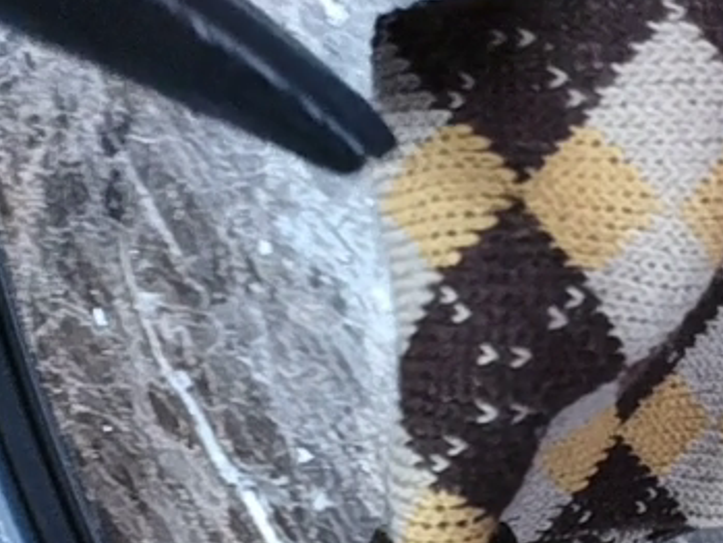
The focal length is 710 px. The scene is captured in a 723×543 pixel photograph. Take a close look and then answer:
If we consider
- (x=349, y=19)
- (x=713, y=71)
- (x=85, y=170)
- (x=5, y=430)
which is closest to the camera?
(x=713, y=71)

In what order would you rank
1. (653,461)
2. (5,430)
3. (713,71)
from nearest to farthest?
(713,71) → (653,461) → (5,430)

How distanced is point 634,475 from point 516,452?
34mm

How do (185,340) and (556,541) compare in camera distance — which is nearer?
(556,541)

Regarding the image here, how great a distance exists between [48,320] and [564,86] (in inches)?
7.07

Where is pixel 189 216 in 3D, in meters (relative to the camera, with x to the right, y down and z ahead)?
(-0.039, -0.013, 0.160)

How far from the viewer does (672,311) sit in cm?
6.3

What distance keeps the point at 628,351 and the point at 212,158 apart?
11.1cm

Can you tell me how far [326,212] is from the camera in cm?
14.1

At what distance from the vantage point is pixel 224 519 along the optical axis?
0.578ft

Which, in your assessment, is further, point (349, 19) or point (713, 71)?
point (349, 19)

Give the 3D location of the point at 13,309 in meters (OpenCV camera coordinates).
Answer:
(-0.111, 0.011, 0.209)

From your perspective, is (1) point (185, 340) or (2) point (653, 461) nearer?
(2) point (653, 461)

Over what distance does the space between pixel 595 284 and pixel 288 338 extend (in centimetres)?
9.8

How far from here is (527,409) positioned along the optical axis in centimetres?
6.4

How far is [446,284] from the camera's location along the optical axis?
65 mm

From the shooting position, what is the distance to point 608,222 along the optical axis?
6.1cm

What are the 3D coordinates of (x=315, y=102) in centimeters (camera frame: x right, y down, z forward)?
(-0.3, -1.2, 5.1)

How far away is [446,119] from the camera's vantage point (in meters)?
0.066

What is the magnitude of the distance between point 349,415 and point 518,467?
84 mm

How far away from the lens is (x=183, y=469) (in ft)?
0.591

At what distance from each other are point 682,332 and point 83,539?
0.207 m

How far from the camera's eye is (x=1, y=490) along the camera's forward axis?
0.241 m
